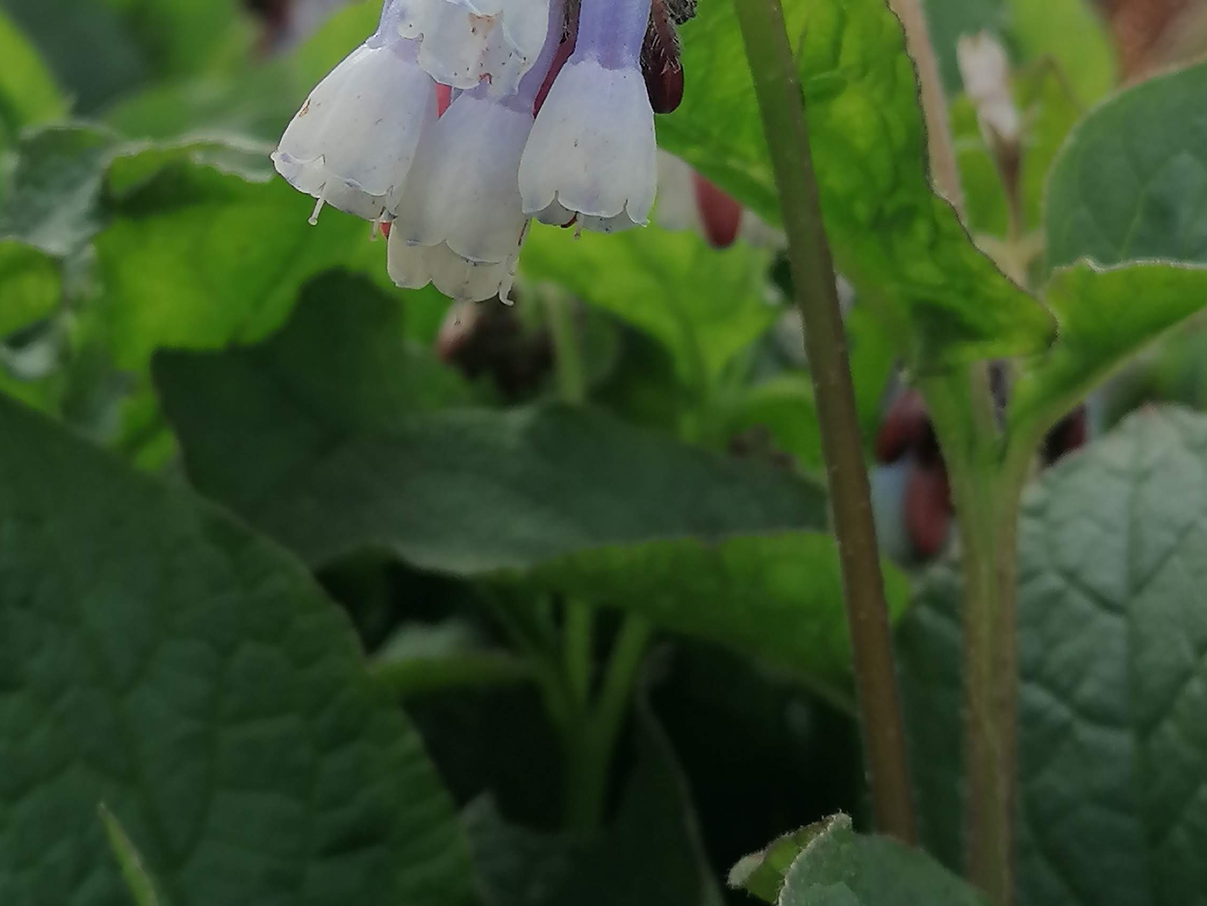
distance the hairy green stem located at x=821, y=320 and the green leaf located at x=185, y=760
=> 0.048 metres
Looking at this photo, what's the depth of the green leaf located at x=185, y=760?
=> 0.164 metres
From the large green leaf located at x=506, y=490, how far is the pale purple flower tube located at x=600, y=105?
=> 0.048 metres
